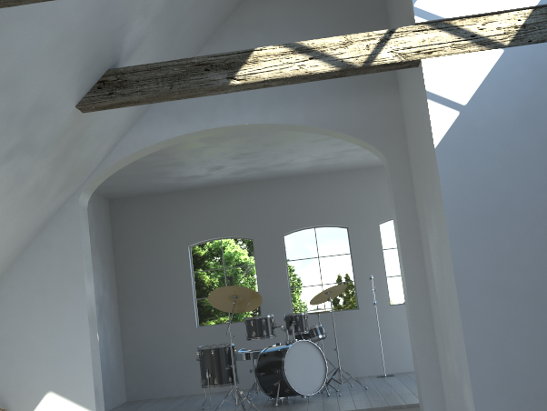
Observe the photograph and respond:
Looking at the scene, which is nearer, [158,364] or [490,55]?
[490,55]

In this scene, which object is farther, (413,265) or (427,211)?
(413,265)

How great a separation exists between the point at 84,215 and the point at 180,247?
5.03 metres

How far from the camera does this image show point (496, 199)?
205 inches

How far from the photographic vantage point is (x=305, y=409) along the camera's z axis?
8.50 metres

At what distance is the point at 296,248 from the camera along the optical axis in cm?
1178

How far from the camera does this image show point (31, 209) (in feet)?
20.0

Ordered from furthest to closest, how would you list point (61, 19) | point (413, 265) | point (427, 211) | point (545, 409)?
point (413, 265) → point (427, 211) → point (545, 409) → point (61, 19)

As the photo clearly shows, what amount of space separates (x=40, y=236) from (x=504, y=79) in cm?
384

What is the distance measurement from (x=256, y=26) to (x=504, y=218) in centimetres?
274

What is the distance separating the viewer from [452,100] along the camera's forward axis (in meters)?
5.30

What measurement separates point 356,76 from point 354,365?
5.83m

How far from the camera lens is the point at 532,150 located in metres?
5.24

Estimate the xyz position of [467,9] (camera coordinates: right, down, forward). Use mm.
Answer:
(1277, -1293, 5369)

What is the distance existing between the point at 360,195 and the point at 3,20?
26.9ft

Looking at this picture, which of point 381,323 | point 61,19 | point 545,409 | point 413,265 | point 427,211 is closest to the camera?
point 61,19

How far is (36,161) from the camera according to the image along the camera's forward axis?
5.56 m

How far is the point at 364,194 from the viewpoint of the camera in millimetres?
11722

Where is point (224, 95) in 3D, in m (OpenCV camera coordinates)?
(-0.41, -0.92, 6.70)

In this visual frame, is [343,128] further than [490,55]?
Yes

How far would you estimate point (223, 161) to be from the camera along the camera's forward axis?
9966mm

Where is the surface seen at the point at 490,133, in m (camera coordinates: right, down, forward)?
(1.39, -0.47, 5.26)

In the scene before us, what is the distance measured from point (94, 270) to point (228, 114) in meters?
4.77
